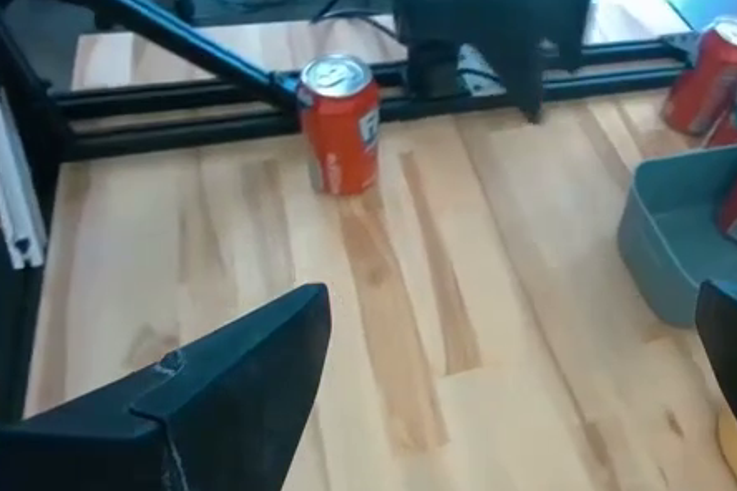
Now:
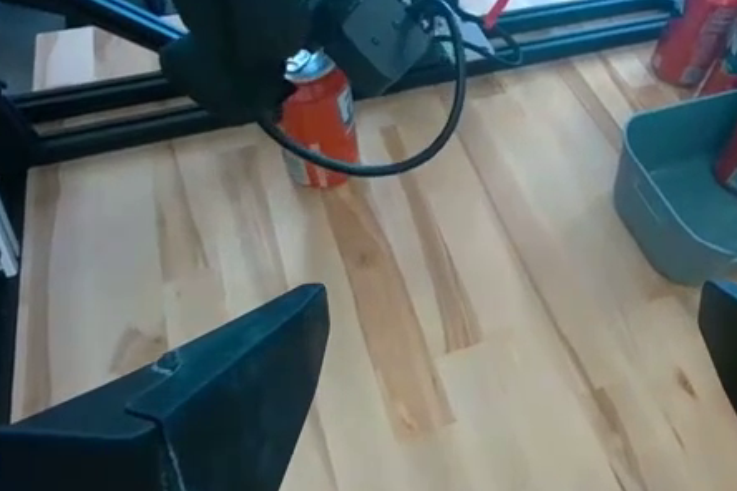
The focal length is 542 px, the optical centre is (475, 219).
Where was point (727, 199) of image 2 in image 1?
[728, 248]
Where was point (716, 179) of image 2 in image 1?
[717, 228]
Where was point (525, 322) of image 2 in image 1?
[524, 351]
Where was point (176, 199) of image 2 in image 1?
[199, 205]
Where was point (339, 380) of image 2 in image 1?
[341, 393]
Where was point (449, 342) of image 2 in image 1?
[449, 364]
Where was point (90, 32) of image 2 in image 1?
[130, 37]
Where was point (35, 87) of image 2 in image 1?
[74, 86]
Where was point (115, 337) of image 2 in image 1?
[130, 333]
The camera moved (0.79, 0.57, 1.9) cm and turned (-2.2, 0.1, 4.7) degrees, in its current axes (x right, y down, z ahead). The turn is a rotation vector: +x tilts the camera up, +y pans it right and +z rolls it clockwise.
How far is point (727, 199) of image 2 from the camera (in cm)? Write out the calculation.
Match in image 1: (728, 248)
Lens distortion: small
Without the rotation = (728, 248) rotated by (2.2, -0.1, -4.7) degrees = (727, 206)
Parallax in y = 206 - 199 = 7 px, too small to triangulate
Depth ≈ 51.2 cm
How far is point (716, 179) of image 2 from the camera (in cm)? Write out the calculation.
Match in image 1: (717, 228)
Lens distortion: small
Without the rotation = (717, 228) rotated by (2.2, -0.1, -4.7) degrees = (715, 187)
Parallax in y = 187 - 179 = 8 px, too small to triangulate
Depth ≈ 52.4 cm
